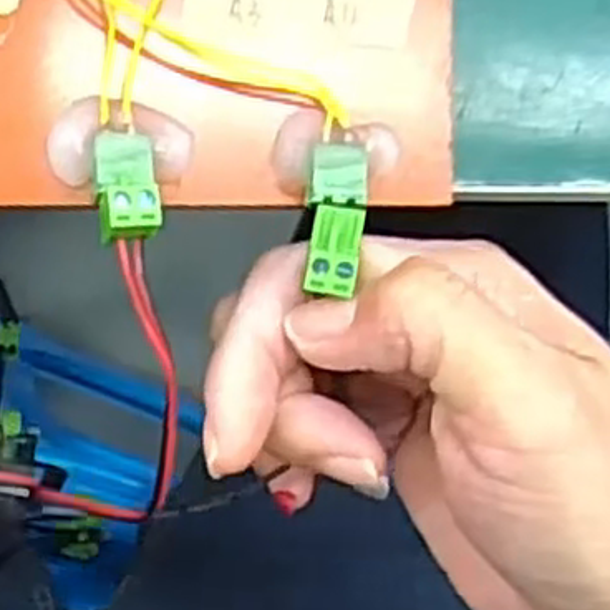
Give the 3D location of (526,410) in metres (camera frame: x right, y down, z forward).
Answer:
(0.043, 0.021, 0.232)

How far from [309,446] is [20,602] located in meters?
0.24

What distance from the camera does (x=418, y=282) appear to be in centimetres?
23.5

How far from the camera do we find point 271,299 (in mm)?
253

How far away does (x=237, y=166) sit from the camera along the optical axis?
256mm

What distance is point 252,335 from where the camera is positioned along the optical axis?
0.25 meters

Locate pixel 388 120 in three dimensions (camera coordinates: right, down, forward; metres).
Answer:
(0.018, -0.040, 0.261)

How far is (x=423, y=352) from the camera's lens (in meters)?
0.23

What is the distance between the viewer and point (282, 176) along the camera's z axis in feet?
0.84

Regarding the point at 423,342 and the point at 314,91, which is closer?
the point at 423,342

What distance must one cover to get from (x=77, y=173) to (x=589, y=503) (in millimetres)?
125

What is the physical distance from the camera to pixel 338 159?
25.0cm

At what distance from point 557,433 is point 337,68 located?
3.62 inches

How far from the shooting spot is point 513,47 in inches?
11.00

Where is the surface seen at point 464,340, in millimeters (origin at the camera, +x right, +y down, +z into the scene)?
(31, 7, 232)

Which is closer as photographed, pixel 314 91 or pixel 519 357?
pixel 519 357

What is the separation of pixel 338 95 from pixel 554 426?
8.5 cm

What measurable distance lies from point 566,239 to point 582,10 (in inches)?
12.28

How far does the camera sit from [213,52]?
0.25m
